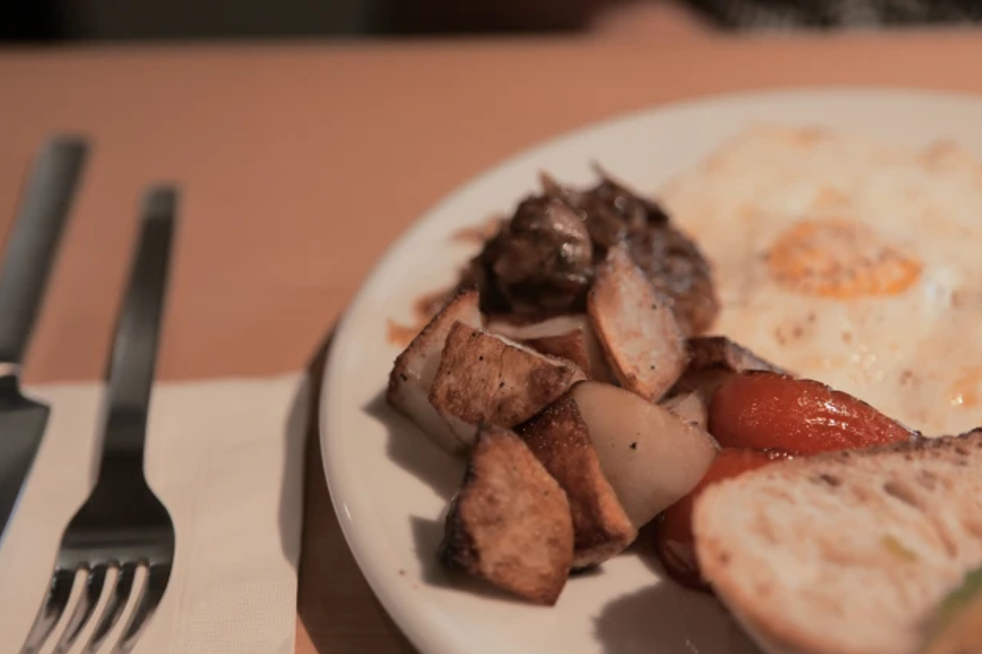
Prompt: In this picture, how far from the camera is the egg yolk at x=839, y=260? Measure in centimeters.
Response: 40.2

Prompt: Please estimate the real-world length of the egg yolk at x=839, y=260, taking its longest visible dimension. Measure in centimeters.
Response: 4.3

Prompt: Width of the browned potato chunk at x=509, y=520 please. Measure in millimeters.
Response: 29

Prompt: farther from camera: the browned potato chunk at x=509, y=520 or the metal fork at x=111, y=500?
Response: metal fork

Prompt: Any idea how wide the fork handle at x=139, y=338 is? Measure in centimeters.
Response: 1.2

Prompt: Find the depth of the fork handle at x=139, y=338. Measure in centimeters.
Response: 41.5

